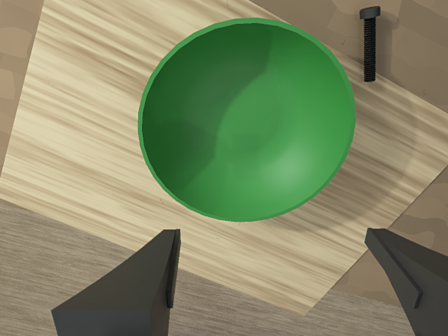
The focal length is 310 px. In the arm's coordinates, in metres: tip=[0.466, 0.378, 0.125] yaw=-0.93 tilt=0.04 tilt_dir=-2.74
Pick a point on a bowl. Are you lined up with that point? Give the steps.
Bowl: pixel (246, 120)
Going straight down, the gripper lands at: (238, 109)
Error right in the image ≈ 0.006 m
Error up in the image ≈ -0.008 m
Image right, in the arm's axes = (cos(yaw), sin(yaw)) = (cos(-0.93), sin(-0.93)) = (0.598, -0.802)
Image up, in the arm's axes = (-sin(yaw), cos(yaw)) = (0.802, 0.598)
Move = error right · image right + error up · image up = 0.006 · (0.598, -0.802) + (-0.008) · (0.802, 0.598) = (-0.003, -0.010) m
Target = tip + move = (0.466, 0.378) + (-0.003, -0.010) = (0.463, 0.368) m
Distance to move = √((-0.003)² + (-0.010)²) = 0.010 m
Lined up (within 0.02 m)? 0.010 < 0.02, so yes
